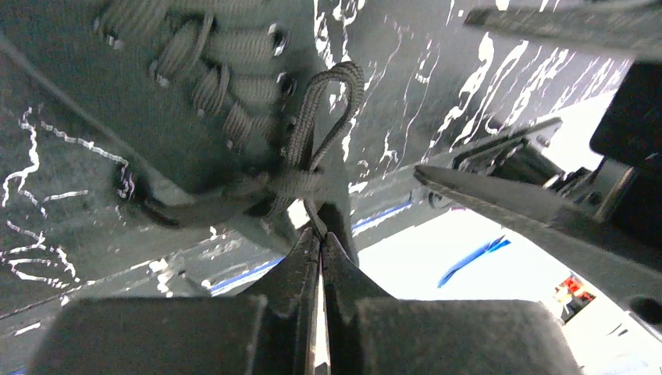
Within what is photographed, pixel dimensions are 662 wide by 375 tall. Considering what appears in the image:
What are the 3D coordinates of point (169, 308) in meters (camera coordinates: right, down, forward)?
(-0.015, 0.011, 0.032)

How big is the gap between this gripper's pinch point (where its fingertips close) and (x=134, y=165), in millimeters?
95

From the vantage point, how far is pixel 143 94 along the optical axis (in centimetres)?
10.7

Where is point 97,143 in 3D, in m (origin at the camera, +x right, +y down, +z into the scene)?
(-0.098, -0.021, 0.144)

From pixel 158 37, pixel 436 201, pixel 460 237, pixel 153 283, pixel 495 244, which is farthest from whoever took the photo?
pixel 495 244

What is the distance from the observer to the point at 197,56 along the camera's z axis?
96mm

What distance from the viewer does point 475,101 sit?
0.291m

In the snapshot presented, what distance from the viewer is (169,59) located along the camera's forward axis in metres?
0.096

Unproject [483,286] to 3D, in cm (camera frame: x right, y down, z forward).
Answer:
(42.7, 25.7, 90.3)

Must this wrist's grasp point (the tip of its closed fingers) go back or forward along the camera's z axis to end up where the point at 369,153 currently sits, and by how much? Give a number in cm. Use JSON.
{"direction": "forward", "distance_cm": 11.2}

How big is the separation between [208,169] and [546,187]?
1.200 ft

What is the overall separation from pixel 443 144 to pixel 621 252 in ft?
0.722

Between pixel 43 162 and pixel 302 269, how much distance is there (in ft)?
0.405

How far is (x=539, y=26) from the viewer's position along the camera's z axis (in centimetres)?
9.8

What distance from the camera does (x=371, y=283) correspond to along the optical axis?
81mm

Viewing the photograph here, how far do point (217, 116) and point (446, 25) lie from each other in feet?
0.537

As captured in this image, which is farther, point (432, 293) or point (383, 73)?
point (432, 293)

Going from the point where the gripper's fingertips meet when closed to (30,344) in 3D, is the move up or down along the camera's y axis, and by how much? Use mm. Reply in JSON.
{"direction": "down", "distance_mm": 80}

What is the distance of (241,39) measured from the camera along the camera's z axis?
0.314 feet

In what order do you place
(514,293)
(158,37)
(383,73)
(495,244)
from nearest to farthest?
(158,37) → (383,73) → (495,244) → (514,293)

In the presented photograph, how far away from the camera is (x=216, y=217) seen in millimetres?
134

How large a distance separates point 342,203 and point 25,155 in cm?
13.4

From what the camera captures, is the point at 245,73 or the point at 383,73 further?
the point at 383,73

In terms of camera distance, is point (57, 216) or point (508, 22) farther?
point (57, 216)

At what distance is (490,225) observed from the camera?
0.666 metres

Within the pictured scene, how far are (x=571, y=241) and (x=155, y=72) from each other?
14.2 centimetres

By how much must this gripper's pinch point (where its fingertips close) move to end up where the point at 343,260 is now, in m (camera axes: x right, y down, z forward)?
(0.008, 0.003, -0.050)
